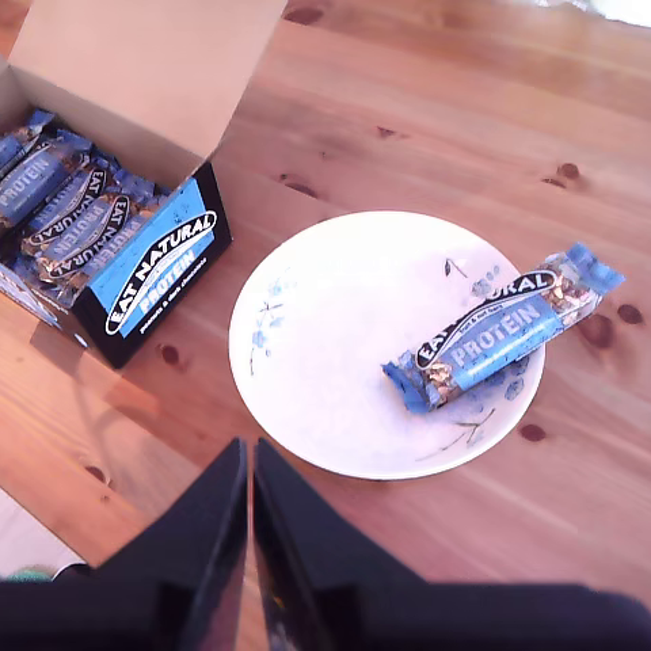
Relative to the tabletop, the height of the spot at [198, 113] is 10 centimeters.
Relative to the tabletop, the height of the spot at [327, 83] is 0 centimeters.
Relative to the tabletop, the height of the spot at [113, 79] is 10 centimeters.
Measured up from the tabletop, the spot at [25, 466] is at 0 centimeters.
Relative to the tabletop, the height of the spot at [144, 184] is 2 centimeters.
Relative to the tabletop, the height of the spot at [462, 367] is 4 centimeters.
